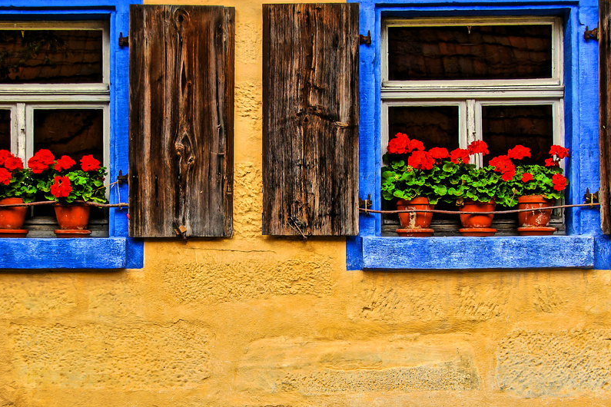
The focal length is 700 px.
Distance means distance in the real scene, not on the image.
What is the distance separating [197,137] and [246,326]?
880 mm

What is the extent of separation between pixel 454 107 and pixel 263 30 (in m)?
0.99

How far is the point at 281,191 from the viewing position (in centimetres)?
317

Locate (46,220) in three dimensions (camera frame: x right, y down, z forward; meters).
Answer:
(-1.22, 0.08, 3.20)

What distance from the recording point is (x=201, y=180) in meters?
3.14

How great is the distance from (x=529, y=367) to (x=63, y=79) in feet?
8.33

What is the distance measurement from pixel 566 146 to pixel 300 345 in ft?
5.11

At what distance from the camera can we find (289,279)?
317 cm

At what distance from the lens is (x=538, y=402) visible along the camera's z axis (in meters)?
3.24

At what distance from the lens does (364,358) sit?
10.4 ft

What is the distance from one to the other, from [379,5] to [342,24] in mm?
205

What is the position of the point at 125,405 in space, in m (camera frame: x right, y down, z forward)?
(-0.81, 0.91, 3.05)

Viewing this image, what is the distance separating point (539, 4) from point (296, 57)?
1152 mm

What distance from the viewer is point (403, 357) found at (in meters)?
3.19

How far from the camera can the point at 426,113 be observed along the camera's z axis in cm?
347

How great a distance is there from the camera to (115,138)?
3.16 metres

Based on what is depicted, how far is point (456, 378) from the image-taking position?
126 inches

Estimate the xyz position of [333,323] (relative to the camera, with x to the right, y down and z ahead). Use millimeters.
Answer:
(121, 544, 3174)
